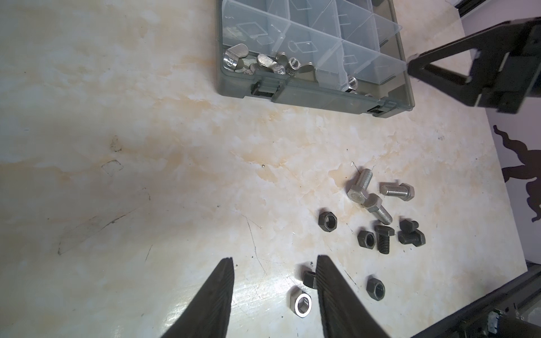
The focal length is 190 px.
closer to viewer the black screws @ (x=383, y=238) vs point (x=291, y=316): point (x=291, y=316)
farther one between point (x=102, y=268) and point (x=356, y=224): point (x=356, y=224)
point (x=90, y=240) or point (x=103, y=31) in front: point (x=90, y=240)
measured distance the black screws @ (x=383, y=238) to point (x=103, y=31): 15.7 in
